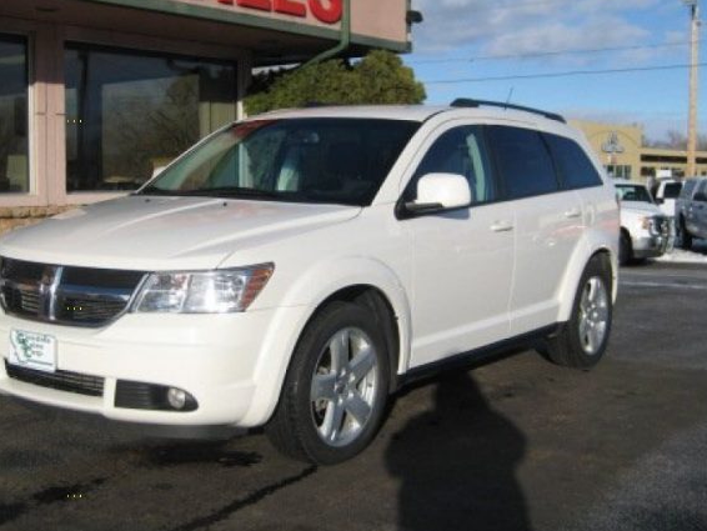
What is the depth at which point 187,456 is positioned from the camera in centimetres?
502

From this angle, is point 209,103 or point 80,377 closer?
point 80,377

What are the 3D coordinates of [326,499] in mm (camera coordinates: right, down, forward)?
(-122, 1055, 4440)

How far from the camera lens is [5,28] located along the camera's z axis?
371 inches

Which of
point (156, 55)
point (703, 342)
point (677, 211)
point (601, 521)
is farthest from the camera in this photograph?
point (677, 211)

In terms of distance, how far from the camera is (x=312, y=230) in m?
4.69

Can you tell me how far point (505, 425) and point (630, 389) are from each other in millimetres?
1436

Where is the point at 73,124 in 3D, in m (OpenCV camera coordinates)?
(-2.97, -1.50, 10.23)

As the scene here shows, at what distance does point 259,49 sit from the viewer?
39.3 feet

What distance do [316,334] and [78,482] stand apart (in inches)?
52.4

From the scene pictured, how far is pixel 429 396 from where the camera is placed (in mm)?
6441

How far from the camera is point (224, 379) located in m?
4.23

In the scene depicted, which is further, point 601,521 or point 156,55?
point 156,55

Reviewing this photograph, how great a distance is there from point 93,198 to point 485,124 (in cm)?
539

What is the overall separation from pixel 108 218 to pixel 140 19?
5326 millimetres

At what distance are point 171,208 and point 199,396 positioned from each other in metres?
1.35

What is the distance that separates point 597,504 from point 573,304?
2734mm

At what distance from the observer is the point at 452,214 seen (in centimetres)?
559

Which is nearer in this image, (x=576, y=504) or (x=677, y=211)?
(x=576, y=504)

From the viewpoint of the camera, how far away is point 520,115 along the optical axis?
683cm

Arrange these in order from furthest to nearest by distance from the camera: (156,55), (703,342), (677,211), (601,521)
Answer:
(677,211) → (156,55) → (703,342) → (601,521)

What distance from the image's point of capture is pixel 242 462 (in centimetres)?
494

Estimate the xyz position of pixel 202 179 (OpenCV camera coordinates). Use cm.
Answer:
(-94, -54, 604)
